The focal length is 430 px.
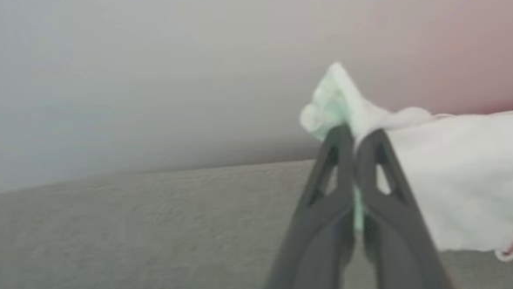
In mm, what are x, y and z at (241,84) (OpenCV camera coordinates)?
(-13, -51, 379)

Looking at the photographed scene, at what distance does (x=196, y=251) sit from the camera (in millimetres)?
246

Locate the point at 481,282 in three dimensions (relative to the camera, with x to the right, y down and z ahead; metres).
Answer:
(0.105, 0.067, 0.198)

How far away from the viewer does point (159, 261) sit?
247 millimetres

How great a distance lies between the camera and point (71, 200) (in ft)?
0.95

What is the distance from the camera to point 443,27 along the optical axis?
0.966 feet

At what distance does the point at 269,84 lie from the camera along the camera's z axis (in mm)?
373

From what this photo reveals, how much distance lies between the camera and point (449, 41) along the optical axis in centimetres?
30.5

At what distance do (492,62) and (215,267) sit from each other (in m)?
0.26

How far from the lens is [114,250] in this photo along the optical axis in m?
0.26

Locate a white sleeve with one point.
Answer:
(479, 174)

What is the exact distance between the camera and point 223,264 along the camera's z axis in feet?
0.78
